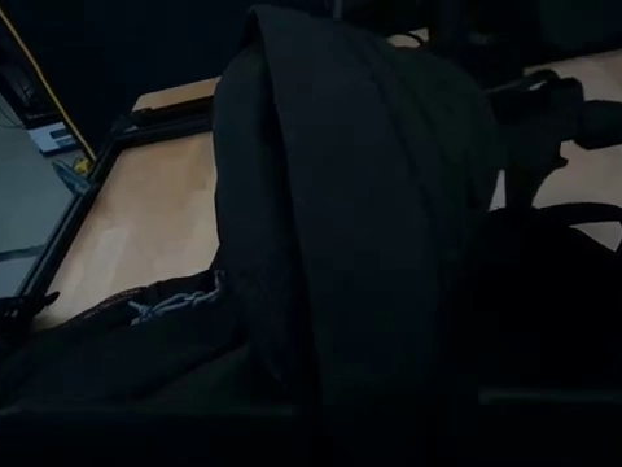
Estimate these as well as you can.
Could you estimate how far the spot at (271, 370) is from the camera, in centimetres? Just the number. 6.4
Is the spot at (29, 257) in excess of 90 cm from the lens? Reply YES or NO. YES
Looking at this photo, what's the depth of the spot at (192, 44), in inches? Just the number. 46.8
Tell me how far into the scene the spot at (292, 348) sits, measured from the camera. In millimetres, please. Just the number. 73
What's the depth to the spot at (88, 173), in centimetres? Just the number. 57.7
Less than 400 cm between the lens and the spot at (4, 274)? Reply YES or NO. YES
